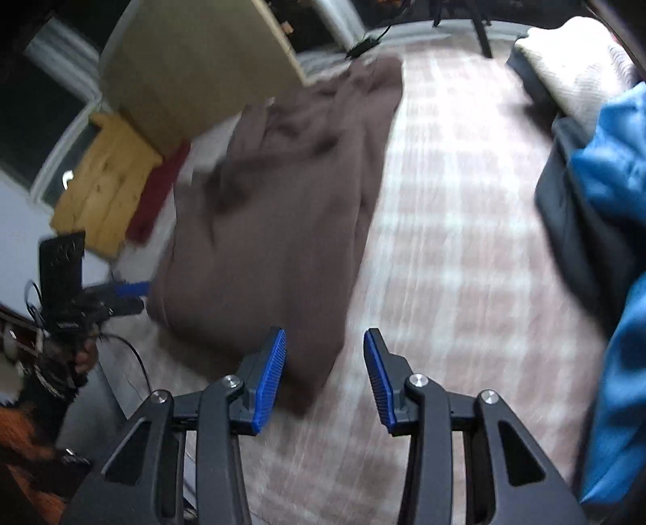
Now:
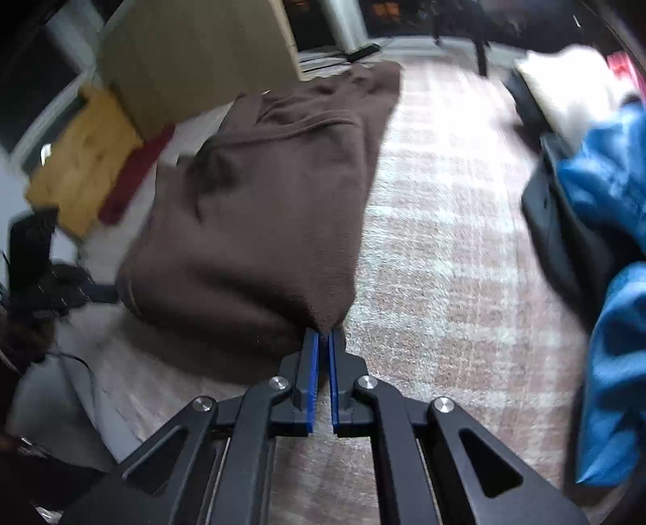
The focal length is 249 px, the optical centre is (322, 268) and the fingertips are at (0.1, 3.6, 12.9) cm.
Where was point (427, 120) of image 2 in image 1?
[431, 114]
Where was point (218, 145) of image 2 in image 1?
[227, 165]
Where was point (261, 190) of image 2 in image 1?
[269, 208]
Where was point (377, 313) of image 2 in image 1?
[386, 324]
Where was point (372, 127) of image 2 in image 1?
[374, 130]
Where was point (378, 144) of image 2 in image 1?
[382, 147]
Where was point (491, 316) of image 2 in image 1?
[502, 324]
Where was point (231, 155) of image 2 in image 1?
[240, 174]
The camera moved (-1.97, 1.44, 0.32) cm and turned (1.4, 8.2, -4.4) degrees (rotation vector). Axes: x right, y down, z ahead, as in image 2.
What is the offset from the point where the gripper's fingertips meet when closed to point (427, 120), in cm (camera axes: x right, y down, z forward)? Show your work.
Match in image 1: (431, 114)
Lens distortion: too large to triangulate
Estimated depth ≈ 22.3 cm
Right of the camera ≈ 11.7 cm
Down from the camera ≈ -16.5 cm
From the fingertips = (right, down, depth) − fingertips = (11.7, -16.5, 22.3) − (0.1, 3.6, 12.9) = (11.6, -20.1, 9.4) cm
Between the fingers? no
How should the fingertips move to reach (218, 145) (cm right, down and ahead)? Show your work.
Match in image 1: (227, 165)
Lens distortion: too large to triangulate
Estimated depth ≈ 19.5 cm
Right of the camera ≈ -9.6 cm
Down from the camera ≈ -11.4 cm
From the fingertips = (right, down, depth) − fingertips = (-9.6, -11.4, 19.5) − (0.1, 3.6, 12.9) = (-9.7, -15.0, 6.6) cm
Between the fingers? no
